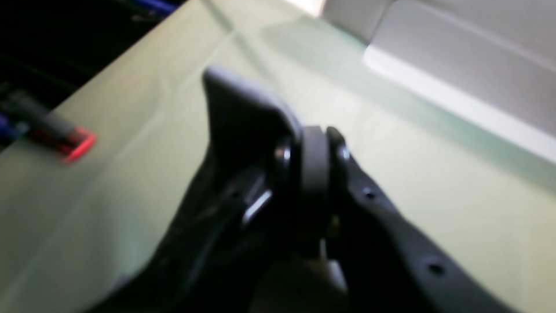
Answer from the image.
- For this image, determine the depth of the surface at column 108, row 76. In inches, please.
- About 16.5 inches.
- What's the distance from my viewpoint to the surface at column 308, row 83? In inches, please.
- About 18.7 inches.
- Estimate how far from the lens the surface at column 427, row 277 is. In inches, please.
- About 2.3 inches.
- how far away is the surface at column 397, row 93 from the camera in this shot
In inches, please.
- About 19.6 inches.
- How far back from the lens is the surface at column 114, row 219? In inches, please.
- About 12.6 inches.
- Give an estimate of the distance between the surface at column 308, row 83 and the surface at column 108, row 76. In inches, please.
- About 10.5 inches.
